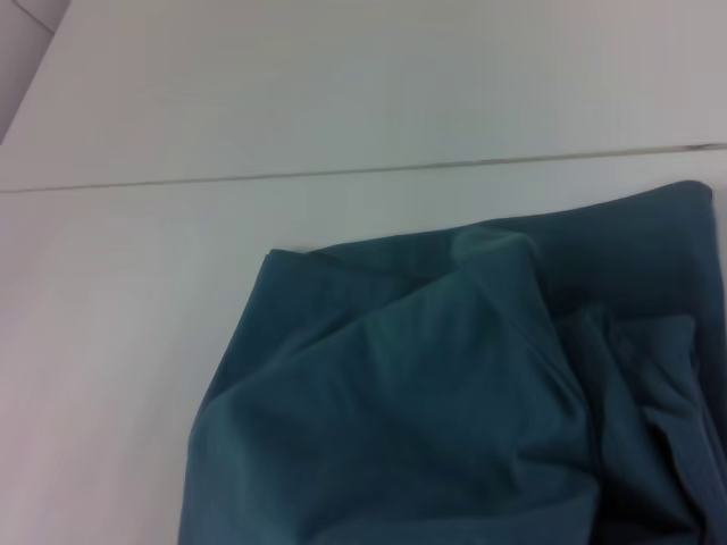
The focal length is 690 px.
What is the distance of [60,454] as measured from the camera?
473 millimetres

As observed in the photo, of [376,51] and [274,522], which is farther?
[376,51]

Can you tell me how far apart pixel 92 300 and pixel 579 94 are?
0.380 meters

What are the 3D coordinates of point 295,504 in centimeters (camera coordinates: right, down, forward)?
(-2.8, 8.6, 25.9)

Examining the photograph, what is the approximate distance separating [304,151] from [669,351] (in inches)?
11.42

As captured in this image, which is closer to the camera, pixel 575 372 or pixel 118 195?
pixel 575 372

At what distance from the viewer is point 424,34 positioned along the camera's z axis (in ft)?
1.543

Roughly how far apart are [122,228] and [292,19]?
217 mm

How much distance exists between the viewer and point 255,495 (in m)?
0.273

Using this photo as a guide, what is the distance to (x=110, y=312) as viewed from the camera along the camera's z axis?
0.513 meters

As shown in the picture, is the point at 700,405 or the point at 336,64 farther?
the point at 336,64

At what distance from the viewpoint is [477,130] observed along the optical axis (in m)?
0.410

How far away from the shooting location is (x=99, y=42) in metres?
0.718

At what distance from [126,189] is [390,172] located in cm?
25.8

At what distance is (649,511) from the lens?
233 mm

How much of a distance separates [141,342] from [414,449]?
0.886ft

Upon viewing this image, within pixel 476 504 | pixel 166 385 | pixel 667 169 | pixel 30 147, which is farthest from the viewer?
pixel 30 147

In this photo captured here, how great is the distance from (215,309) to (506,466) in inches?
10.04

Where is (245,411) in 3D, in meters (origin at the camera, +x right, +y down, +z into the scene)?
(-0.055, 0.061, 0.307)

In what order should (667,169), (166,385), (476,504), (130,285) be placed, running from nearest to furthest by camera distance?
(476,504), (667,169), (166,385), (130,285)

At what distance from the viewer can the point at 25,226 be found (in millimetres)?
632

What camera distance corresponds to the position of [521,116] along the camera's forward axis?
0.397 metres

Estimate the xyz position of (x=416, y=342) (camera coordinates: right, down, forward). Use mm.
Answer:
(20, 30, 304)
